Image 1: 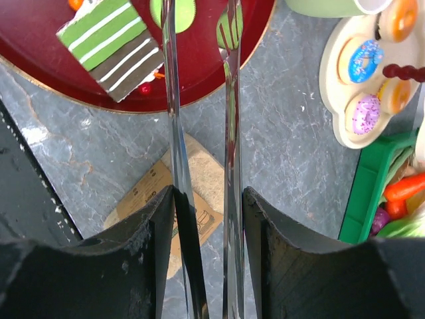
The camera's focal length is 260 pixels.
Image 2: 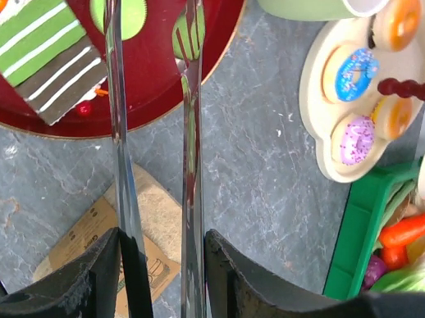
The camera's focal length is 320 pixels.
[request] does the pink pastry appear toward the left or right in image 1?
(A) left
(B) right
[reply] B
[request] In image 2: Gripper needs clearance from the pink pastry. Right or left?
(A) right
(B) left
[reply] B
